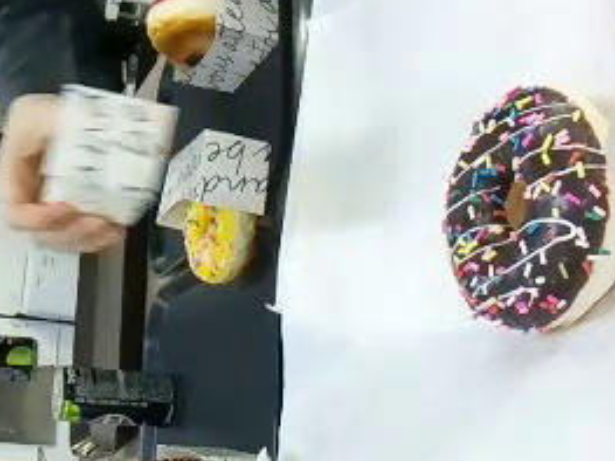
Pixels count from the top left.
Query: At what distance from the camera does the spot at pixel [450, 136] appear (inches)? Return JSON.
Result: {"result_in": 17.4}
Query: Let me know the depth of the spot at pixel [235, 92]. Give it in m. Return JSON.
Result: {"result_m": 0.749}
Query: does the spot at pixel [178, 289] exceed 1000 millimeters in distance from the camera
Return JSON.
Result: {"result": false}
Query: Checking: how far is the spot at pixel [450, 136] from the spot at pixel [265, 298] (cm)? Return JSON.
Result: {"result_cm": 23.2}
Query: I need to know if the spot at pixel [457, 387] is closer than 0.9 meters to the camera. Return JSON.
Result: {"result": true}
